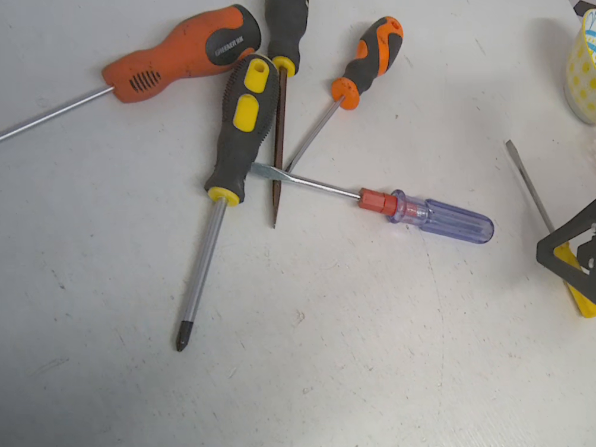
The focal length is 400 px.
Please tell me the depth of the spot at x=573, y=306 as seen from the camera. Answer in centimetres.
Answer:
The depth is 28.5 cm.
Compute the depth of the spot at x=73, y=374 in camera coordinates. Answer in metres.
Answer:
0.193 m, roughly.
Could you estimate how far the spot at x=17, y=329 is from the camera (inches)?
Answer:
7.7 in.
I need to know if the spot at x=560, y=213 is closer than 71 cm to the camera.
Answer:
yes
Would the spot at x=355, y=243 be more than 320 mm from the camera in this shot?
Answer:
no
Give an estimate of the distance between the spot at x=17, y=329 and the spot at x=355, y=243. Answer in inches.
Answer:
Just about 6.2 in.
